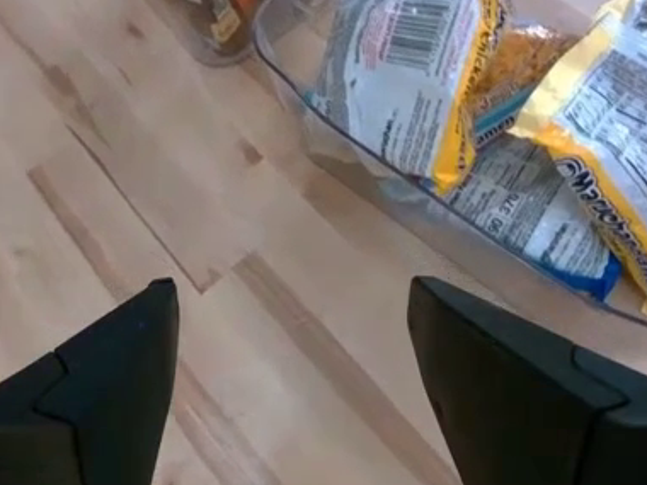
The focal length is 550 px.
The front-to-back separation from the spot at pixel <373, 94> back to the spot at pixel <424, 213> is 6.7 centimeters.
In terms of distance to the camera, between the spot at pixel <358, 28> and the spot at pixel <475, 332> the larger belongs to the spot at pixel <358, 28>.
The picture puts the spot at pixel <188, 57> at a depth of 38.7 centimeters.
Measured from the camera, the spot at pixel <603, 171> is 24.9 centimeters away.
